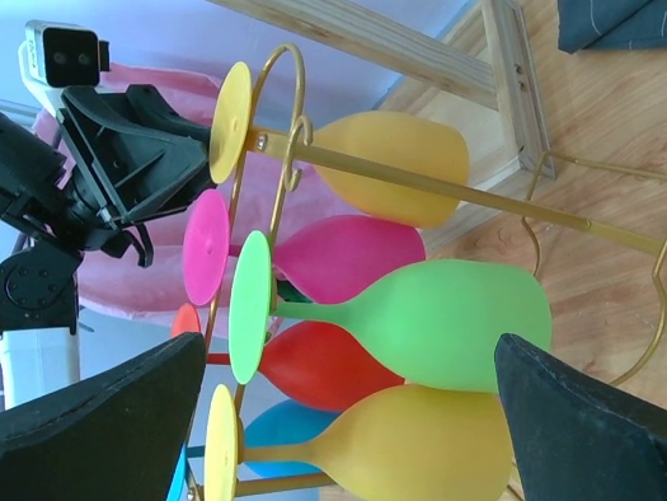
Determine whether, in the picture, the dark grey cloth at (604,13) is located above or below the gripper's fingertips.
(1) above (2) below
(1)
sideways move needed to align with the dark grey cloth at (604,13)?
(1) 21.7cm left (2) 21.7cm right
(2)
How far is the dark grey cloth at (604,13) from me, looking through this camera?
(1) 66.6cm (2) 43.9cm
(2)
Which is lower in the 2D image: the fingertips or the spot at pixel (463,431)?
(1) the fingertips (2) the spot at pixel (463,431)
(2)
